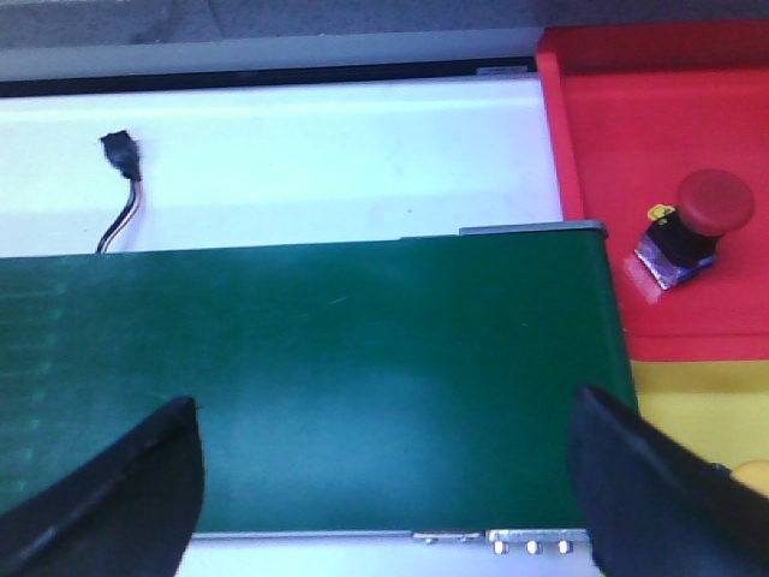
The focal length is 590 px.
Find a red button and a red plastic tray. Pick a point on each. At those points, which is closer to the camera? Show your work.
Red button: at (716, 203), depth ≈ 30.9 cm
Red plastic tray: at (653, 102), depth ≈ 42.2 cm
Compare the depths: 30.9 < 42.2
Answer: red button
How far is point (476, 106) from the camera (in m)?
0.436
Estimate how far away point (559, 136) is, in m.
0.384
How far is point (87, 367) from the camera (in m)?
0.303
